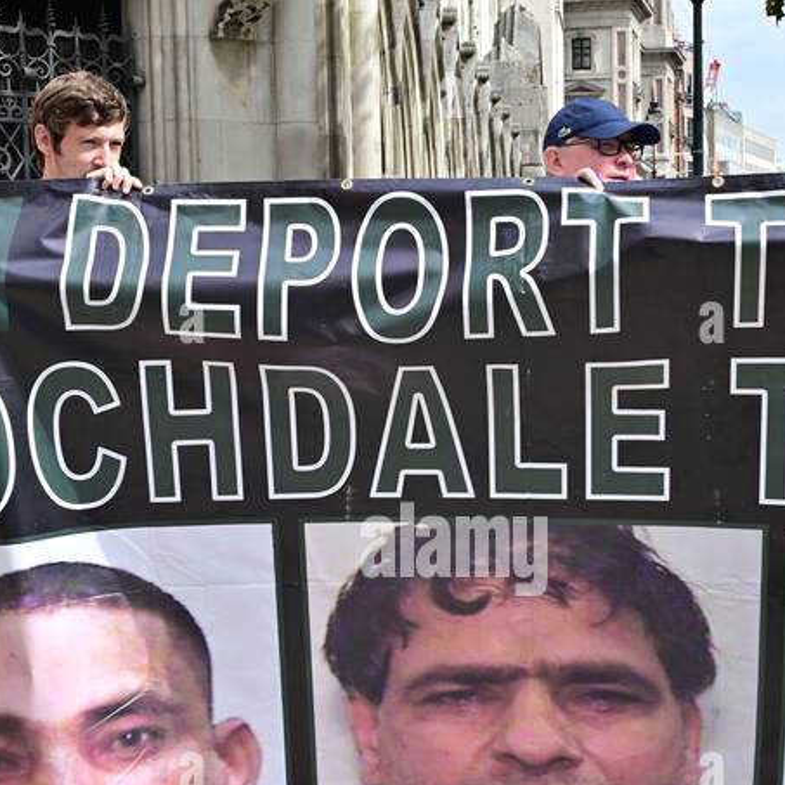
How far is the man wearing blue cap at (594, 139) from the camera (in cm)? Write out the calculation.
Edge pixels: (542, 139), (661, 138)
True size ~ 36.8 cm
Apparent size = sqrt((661 - 542)**2 + (139 - 138)**2) = 119 px
Focal length ~ 2030 px
Depth = focal length * true size / apparent size = 2030 * 36.8 / 119 = 627.8 cm
